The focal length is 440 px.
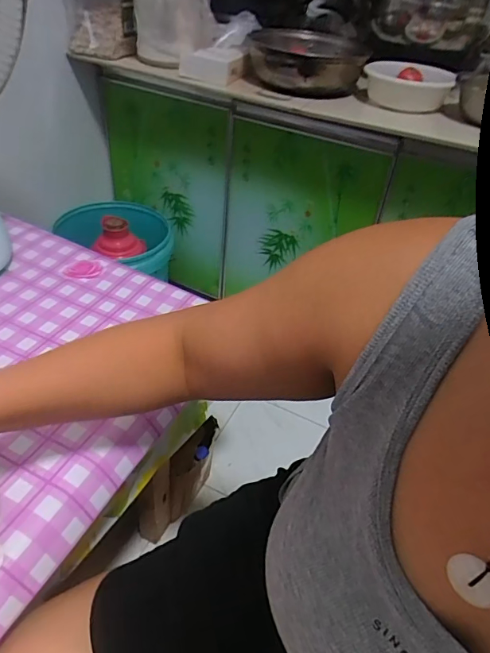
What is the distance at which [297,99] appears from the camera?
958mm

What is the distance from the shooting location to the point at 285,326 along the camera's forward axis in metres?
0.31

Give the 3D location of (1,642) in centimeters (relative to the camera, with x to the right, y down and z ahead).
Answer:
(-21.8, 28.3, 39.6)

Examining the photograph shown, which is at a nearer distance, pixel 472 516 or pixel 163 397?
pixel 472 516

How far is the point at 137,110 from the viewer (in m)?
1.14

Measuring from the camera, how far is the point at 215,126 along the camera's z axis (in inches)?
43.26

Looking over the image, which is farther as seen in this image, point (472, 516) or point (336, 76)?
point (336, 76)

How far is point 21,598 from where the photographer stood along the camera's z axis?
0.41 meters

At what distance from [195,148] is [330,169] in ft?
1.21

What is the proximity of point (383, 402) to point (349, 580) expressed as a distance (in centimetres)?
11.8

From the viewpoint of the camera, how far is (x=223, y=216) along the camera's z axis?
1.28 m

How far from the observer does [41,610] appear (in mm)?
421

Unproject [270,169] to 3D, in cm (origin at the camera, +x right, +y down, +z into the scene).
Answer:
(6.2, -39.1, 110.1)

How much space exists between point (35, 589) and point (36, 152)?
1.10 m

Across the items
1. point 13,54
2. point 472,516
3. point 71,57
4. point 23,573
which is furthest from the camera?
point 71,57

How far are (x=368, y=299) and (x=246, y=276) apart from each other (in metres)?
1.05

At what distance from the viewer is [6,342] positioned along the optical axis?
606 mm

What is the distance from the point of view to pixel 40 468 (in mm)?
473

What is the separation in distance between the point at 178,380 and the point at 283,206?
813 mm

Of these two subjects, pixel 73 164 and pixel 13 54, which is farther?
pixel 73 164

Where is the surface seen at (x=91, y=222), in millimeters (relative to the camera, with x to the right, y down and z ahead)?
(-441, -298, 1270)

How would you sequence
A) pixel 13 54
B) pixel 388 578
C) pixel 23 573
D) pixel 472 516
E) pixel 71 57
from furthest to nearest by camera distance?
pixel 71 57 → pixel 13 54 → pixel 23 573 → pixel 388 578 → pixel 472 516

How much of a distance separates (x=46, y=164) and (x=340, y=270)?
118.9 cm
